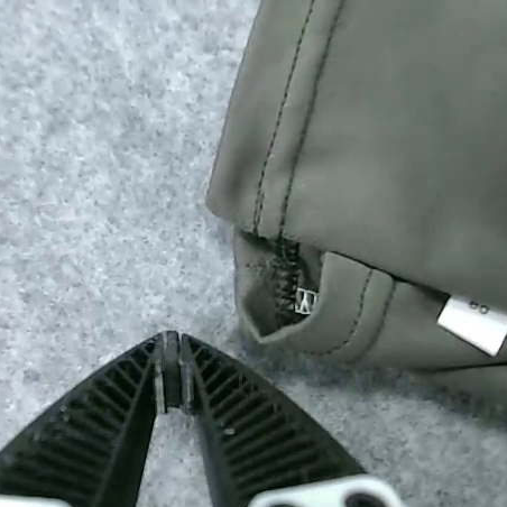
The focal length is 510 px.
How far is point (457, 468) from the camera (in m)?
0.132
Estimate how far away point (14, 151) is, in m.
0.132
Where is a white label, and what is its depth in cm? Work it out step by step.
Position in the image: (478, 323)
Opposite edges: (446, 301), (506, 336)
Size in the image = √((506 - 446)² + (336 - 301)²) = 69 px
Actual size ≈ 1.5 cm
Depth = focal length · actual size / size in the image = 510 · 1.5 / 69 = 11.1 cm
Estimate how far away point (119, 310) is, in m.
0.133
